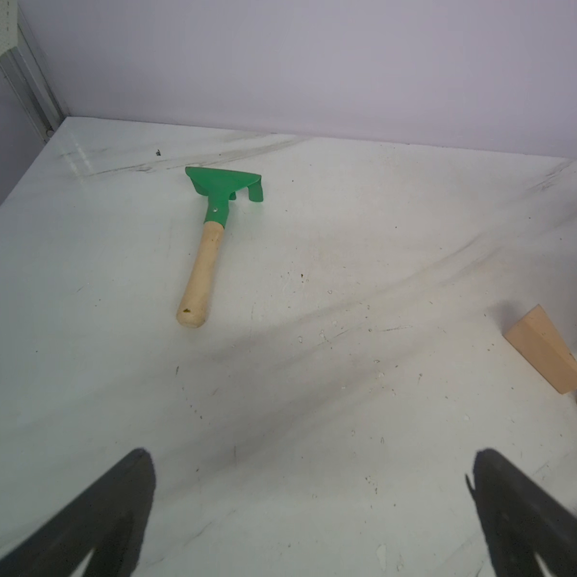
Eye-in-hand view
Compared with the jaws, the green rake seen at column 207, row 250 is off to the left.
The green rake seen at column 207, row 250 has a depth from the camera of 10.8 in.
